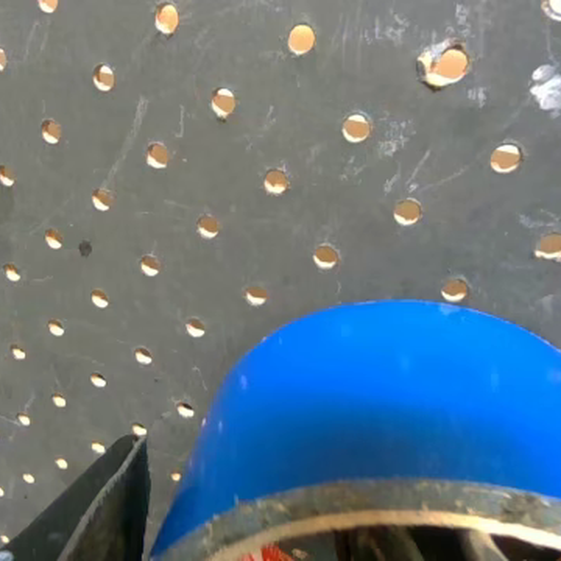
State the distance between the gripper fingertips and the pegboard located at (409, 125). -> approx 2.8 in
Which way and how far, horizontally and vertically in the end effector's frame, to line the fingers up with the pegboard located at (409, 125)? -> right 1.3 in and up 2.1 in
